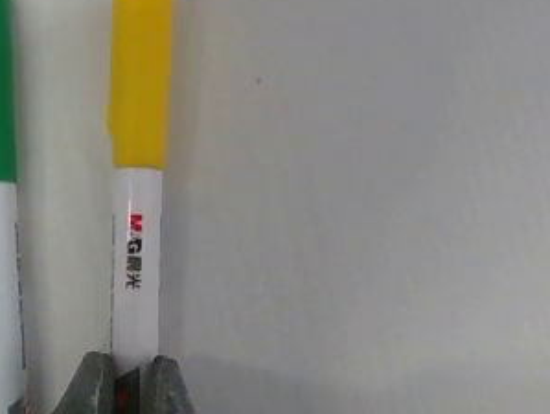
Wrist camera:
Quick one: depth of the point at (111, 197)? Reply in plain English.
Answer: It's roughly 151 mm from the lens.
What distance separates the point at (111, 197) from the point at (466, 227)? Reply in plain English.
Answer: Around 76 mm.
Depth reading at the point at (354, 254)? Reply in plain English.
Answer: The point at (354, 254) sits about 157 mm away.
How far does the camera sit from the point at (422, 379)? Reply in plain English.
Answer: Roughly 157 mm from the viewpoint.
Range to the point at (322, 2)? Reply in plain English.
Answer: Approximately 161 mm.
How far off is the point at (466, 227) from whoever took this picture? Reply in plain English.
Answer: 161 mm or so.
